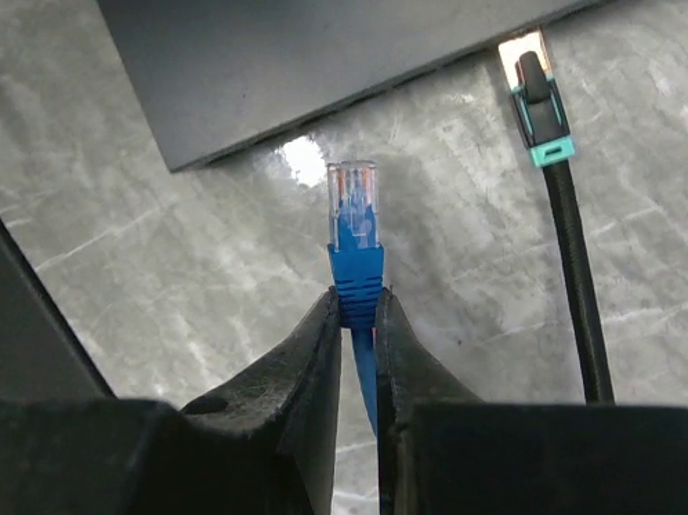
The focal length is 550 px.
From where the picture was taken, the surface at (24, 126) is about 18.2 cm away.
Between the surface at (194, 0) and the surface at (202, 303), the distance is 9.4 cm.
Relative to the camera, the surface at (61, 87) sits at a depth of 17.7 cm.
The camera sees the surface at (572, 379) at a depth of 16.9 cm.
From the camera's viewpoint, the farther of the surface at (20, 336) and the surface at (194, 0) is the surface at (20, 336).
